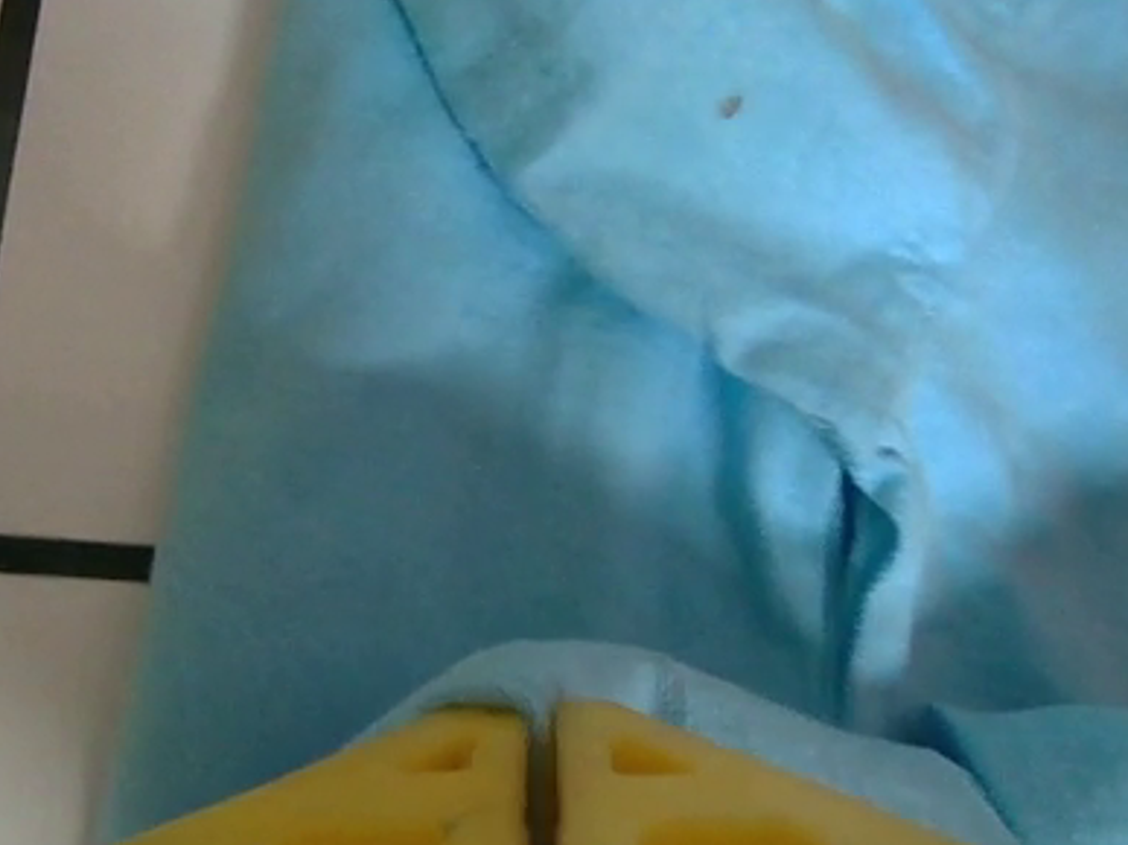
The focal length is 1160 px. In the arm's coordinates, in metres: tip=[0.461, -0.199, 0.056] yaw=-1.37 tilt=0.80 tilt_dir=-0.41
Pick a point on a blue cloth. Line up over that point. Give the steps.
Blue cloth: at (782, 272)
Going straight down, the gripper lands at: (364, 700)
Error right in the picture ≈ 0.048 m
Error up in the picture ≈ 0.049 m
Picture right, in the arm's axes = (cos(yaw), sin(yaw)) = (cos(-1.37), sin(-1.37)) = (0.199, -0.980)
Picture up, in the arm's axes = (-sin(yaw), cos(yaw)) = (0.980, 0.199)
Move = error right * picture right + error up * picture up = 0.048 * (0.199, -0.980) + 0.049 * (0.980, 0.199) = (0.058, -0.037) m
Target = tip + move = (0.461, -0.199) + (0.058, -0.037) = (0.519, -0.236) m
Length of the move = sqrt(0.058^2 + (-0.037)^2) = 0.069 m
Lined up before moving (within 0.02 m)? 0.069 >= 0.02, so no
